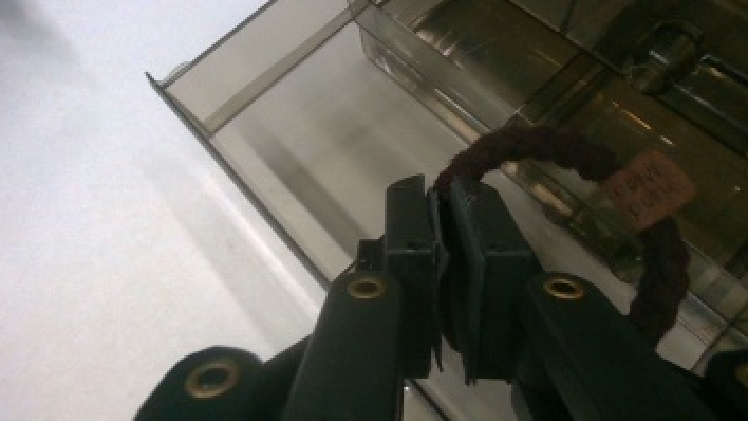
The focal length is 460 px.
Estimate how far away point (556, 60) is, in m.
0.19
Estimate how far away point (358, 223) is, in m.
0.17
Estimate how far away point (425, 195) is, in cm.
9.6
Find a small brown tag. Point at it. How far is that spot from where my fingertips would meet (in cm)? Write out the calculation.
Where the fingertips would meet: pixel (428, 219), depth ≈ 11.2 cm
Small brown tag: pixel (649, 189), depth ≈ 8.7 cm
Ahead = object depth − fingertip depth = 8.7 − 11.2 = -2.5 cm
Right of the fingertips ≈ 4.0 cm
Down from the fingertips ≈ -0.7 cm
Total distance = √(ahead² + right² + down²) = √((-2.5)² + 4.0² + (-0.7)²) = 4.8 cm
